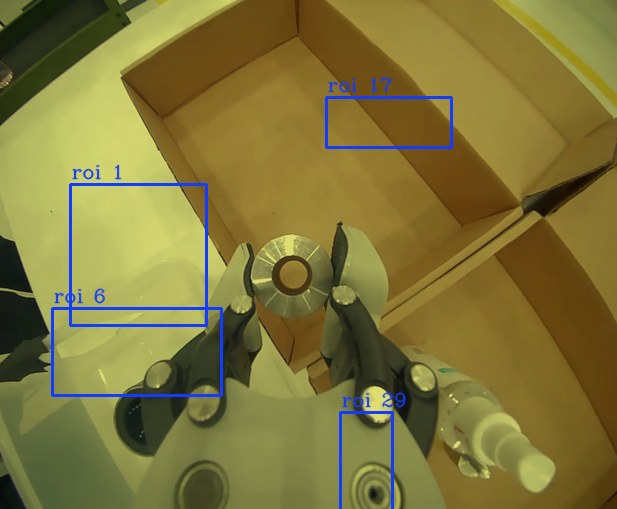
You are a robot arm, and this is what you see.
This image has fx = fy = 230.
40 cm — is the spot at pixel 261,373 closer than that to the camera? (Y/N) Y
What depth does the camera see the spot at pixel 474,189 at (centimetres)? Approximately 18.7 cm.
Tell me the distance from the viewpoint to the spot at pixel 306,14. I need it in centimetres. 23.9 cm, roughly.
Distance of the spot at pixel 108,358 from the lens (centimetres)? It's about 23.3 cm away.
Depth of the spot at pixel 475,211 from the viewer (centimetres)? That's 19.8 cm.
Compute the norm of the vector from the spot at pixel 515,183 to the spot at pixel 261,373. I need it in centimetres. That's roughly 27.1 cm.
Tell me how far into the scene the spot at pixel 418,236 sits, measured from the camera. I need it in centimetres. Approximately 22.6 cm.
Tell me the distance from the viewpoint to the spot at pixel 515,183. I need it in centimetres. Its depth is about 16.3 cm.
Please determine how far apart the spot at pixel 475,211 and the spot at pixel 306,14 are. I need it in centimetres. I'd say 27.5 cm.
